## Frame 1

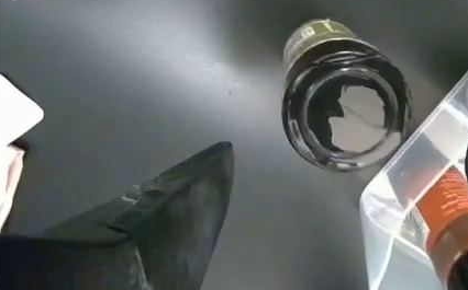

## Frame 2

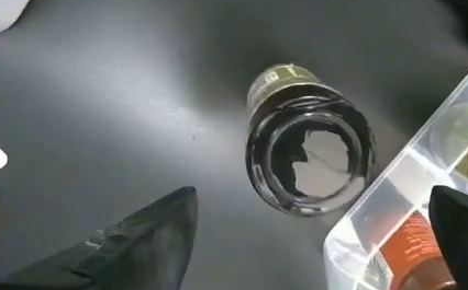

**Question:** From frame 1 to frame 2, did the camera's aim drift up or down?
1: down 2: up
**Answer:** 2

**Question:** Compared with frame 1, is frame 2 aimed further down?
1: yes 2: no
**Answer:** 2

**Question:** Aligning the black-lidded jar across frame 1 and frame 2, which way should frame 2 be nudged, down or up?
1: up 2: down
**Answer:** 1

